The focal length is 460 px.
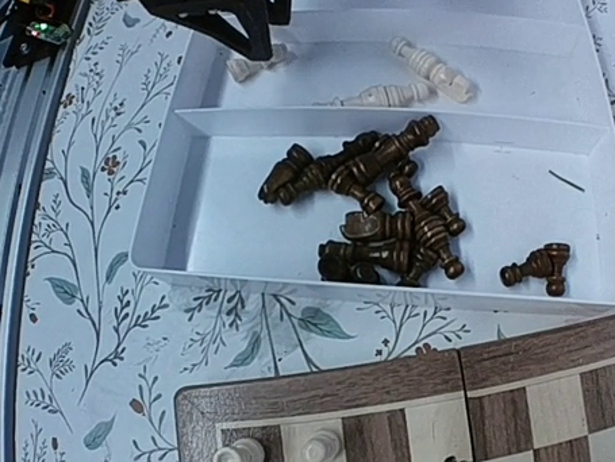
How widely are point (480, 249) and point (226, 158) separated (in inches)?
6.42

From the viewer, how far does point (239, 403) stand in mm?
212

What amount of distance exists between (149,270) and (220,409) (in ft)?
0.26

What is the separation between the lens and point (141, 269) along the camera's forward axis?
0.23 metres

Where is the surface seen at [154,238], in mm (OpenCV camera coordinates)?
(-88, 4, 257)

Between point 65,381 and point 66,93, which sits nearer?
point 65,381

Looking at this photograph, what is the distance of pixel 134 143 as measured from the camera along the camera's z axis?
0.31m

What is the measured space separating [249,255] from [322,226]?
1.77 inches

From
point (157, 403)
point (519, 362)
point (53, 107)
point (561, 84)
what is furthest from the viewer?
point (53, 107)

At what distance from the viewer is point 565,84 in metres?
0.27

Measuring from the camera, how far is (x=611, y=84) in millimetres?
265

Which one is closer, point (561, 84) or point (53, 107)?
point (561, 84)

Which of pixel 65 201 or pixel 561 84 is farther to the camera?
pixel 65 201

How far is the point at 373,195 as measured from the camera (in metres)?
0.25

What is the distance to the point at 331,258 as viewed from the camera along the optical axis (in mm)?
239

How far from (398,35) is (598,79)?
5.33 inches

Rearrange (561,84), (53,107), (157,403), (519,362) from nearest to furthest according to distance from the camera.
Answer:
(519,362)
(157,403)
(561,84)
(53,107)

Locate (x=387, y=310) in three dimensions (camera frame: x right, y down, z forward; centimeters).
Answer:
(4.3, 4.2, 24.1)

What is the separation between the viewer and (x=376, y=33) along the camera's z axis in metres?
0.29

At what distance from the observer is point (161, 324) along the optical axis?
0.26 metres

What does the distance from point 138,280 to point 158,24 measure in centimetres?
22.1

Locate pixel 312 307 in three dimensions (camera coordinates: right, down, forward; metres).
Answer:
(0.003, 0.041, 0.248)

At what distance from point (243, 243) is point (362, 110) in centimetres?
10.2
